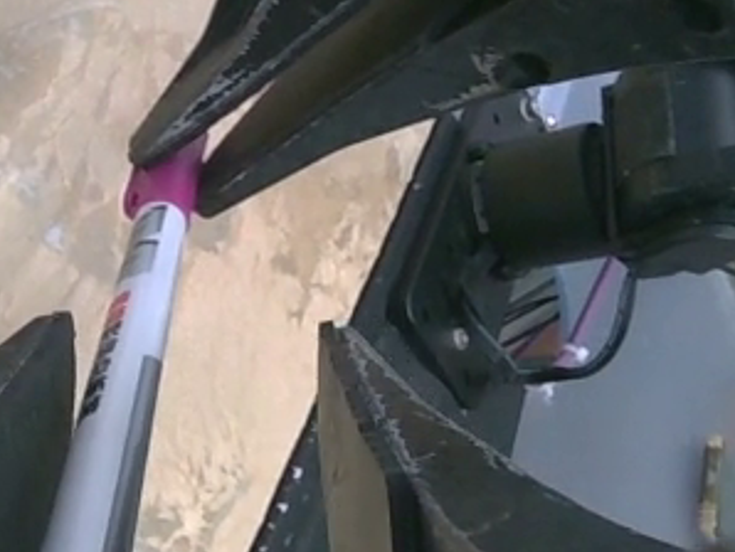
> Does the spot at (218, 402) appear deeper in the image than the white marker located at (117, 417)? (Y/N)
Y
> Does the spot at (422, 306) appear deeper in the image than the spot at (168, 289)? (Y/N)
Y
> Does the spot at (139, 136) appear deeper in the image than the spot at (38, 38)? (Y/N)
N
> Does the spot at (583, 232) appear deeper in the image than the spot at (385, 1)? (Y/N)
Y
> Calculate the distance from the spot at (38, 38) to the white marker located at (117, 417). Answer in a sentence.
My estimate is 0.18 m.
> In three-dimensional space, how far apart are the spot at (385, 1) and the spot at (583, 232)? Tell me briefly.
Close to 0.28 m.
